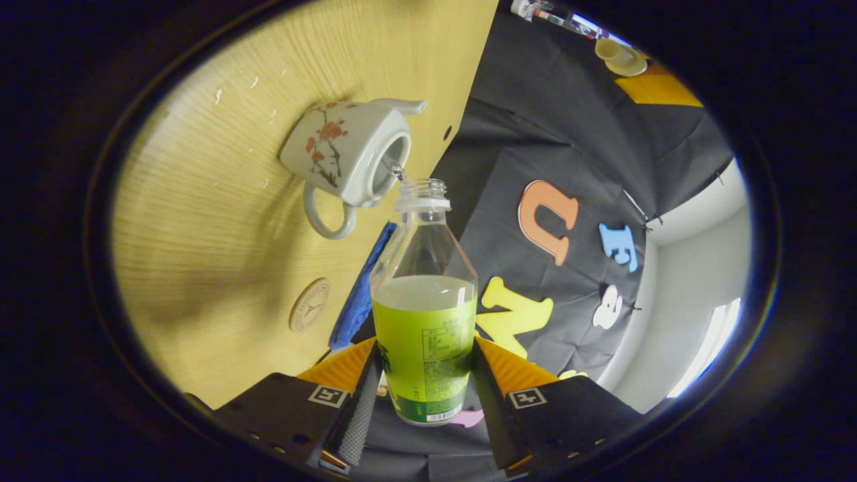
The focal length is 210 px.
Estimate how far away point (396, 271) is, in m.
0.102
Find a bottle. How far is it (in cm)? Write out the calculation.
Position in the image: (424, 275)
Edges: (372, 305), (475, 299)
Size in pixels = √((475 - 372)² + (305 - 299)²) = 103 px
True size ≈ 5.2 cm
Depth = focal length × true size / size in pixels = 210 × 5.2 / 103 = 10.6 cm
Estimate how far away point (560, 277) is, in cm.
73.7
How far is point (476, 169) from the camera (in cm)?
73.1
